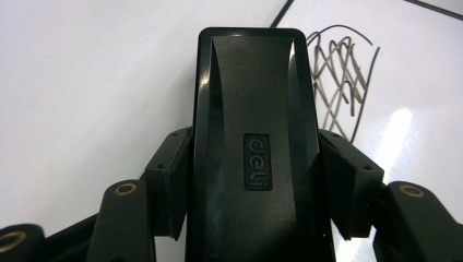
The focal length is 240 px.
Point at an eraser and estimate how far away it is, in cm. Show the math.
Location: (253, 153)
Edges: (193, 144), (318, 144)
Size in pixels = 318 - 193 = 125 px
Actual size ~ 4.3 cm
Depth = focal length * actual size / size in pixels = 240 * 4.3 / 125 = 8.3 cm
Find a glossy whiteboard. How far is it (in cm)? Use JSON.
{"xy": [415, 71], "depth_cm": 13.6}
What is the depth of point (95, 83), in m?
0.14
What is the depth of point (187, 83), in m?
0.14
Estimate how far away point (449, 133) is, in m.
0.12
